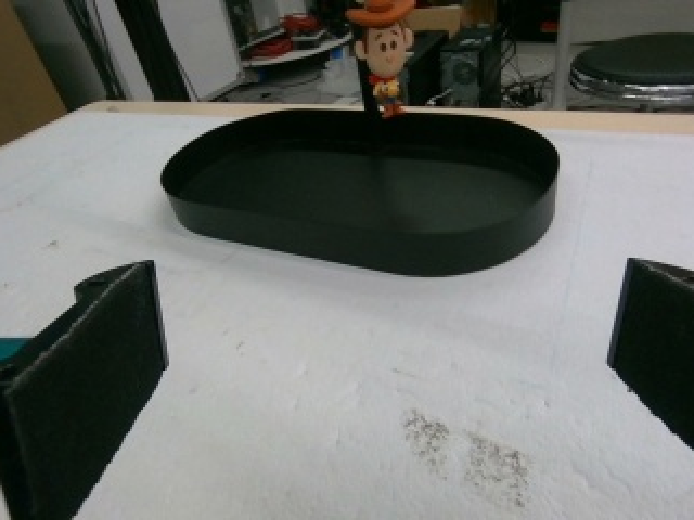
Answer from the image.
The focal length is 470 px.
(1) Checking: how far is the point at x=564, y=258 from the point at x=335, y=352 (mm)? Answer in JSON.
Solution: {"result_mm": 136}
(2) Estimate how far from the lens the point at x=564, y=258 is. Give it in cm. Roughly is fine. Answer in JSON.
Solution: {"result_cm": 26}
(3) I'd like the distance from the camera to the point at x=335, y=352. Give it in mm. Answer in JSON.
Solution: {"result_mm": 233}
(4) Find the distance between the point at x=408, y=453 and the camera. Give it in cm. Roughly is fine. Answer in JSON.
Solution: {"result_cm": 19}
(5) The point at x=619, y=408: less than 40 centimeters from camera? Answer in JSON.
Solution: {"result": true}
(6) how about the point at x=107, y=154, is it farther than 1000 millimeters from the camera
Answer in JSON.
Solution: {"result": false}
